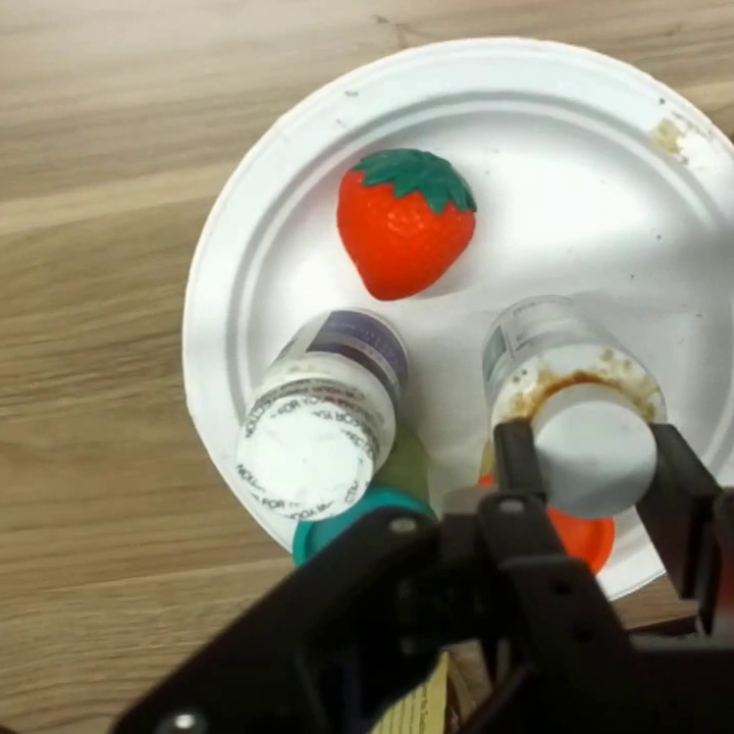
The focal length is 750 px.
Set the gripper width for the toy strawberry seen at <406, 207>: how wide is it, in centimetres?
4.3 cm, roughly.

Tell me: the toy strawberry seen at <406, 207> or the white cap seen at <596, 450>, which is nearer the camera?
Closer: the white cap

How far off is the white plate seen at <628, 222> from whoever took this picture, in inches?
Close to 10.4 in.

